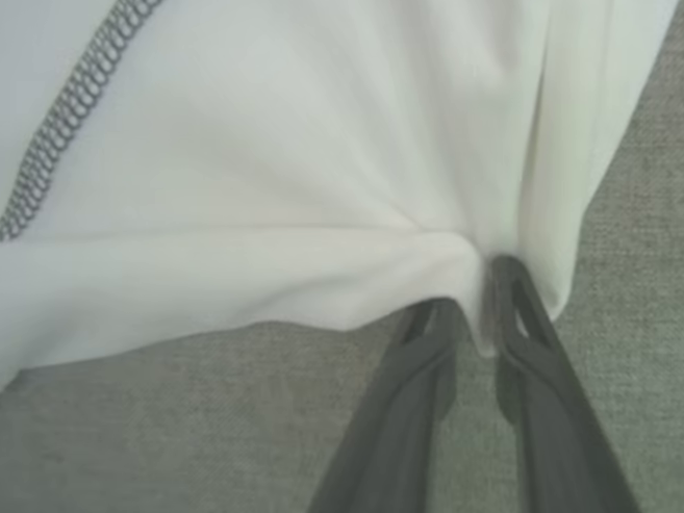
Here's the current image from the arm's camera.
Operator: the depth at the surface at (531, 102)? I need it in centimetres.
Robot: Approximately 8.4 cm.
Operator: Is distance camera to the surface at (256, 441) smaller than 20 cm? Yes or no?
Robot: Yes.
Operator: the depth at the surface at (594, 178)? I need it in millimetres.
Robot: Approximately 86 mm.
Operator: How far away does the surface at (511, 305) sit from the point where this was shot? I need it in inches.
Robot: Approximately 3.2 in.
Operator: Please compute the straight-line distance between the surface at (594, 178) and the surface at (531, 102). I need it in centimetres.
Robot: Approximately 1.8 cm.
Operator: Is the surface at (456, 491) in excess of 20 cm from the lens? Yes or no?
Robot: No.
